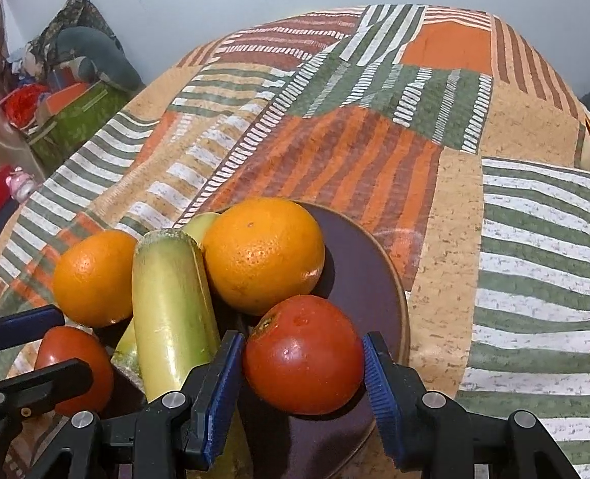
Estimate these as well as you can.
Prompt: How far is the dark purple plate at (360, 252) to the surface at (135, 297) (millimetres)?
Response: roughly 112 millimetres

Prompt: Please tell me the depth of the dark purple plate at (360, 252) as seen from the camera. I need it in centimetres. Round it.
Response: Close to 16 centimetres.

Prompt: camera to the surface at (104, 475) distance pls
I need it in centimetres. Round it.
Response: Estimated at 5 centimetres.

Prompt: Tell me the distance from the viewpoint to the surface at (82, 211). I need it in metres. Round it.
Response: Maybe 0.27 metres.

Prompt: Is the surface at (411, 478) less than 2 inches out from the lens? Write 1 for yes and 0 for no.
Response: 0

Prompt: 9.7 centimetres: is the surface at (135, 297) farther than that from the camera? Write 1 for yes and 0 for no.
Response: 1

